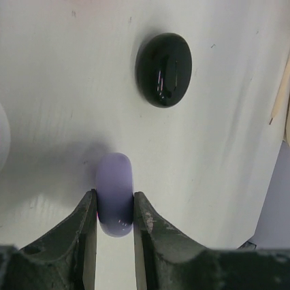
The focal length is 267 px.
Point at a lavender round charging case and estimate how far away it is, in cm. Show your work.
Position in the image: (114, 178)
Opposite edges: (114, 152), (114, 237)
Span in pixels = 237 - 152 = 85 px
Actual span: about 4.6 cm
Depth = focal length * actual span / span in pixels = 267 * 4.6 / 85 = 14.4 cm
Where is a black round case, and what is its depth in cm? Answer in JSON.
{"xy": [163, 70], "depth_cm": 16.9}
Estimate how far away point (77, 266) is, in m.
0.073
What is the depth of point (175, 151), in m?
0.245
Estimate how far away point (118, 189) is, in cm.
13.5
